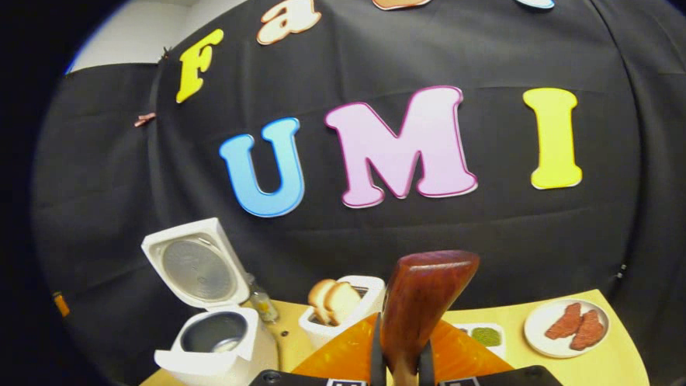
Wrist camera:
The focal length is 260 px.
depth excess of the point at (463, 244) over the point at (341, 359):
51.6 centimetres
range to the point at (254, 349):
37.7 centimetres
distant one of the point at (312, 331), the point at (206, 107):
the point at (206, 107)
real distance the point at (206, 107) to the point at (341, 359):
100.1 centimetres
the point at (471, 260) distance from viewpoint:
7.3 centimetres
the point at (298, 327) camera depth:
63.5 centimetres
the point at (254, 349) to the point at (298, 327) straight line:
28.1 centimetres
